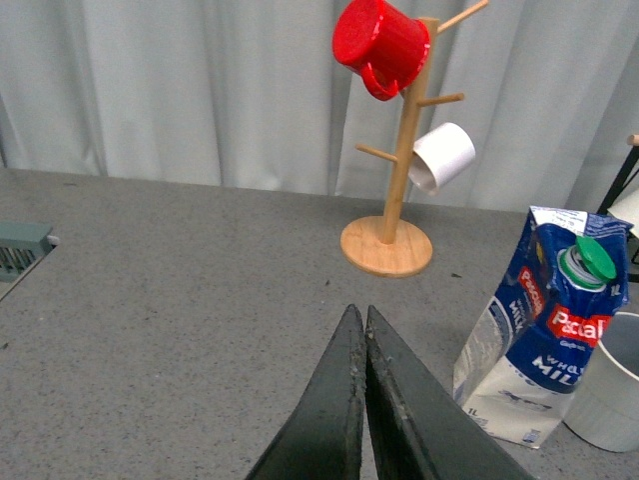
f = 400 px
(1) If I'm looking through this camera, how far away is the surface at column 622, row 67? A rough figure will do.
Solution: 54 centimeters.
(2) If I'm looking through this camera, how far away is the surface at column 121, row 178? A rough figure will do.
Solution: 69 centimeters.
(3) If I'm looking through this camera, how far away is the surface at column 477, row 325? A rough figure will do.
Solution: 37 centimeters.
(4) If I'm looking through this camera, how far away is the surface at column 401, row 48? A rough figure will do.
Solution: 37 centimeters.
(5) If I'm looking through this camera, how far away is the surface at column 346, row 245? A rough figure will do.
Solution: 55 centimeters.
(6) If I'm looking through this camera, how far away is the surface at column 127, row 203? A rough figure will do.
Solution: 62 centimeters.
